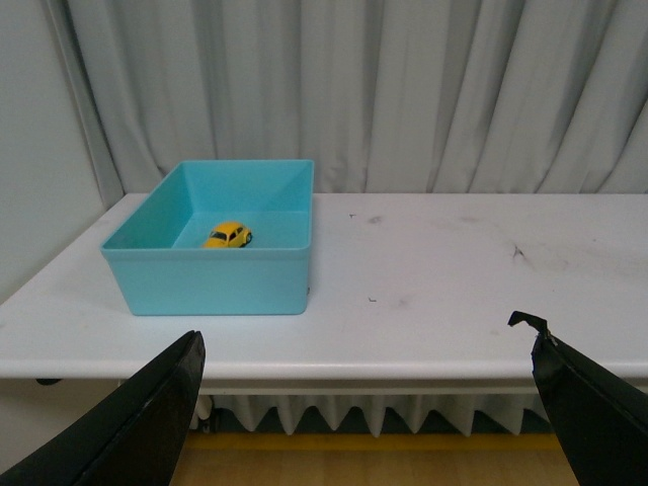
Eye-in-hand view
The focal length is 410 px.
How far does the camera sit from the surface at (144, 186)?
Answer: Around 77.2 cm
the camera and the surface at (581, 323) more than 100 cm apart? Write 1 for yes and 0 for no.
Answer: 0
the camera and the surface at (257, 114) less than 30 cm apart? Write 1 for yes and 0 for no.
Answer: 0
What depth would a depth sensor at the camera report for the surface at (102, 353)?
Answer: Around 44.1 cm
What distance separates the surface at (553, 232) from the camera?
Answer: Around 68.8 cm
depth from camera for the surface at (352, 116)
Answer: Around 69.2 cm
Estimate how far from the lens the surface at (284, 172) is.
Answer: Around 70.7 cm
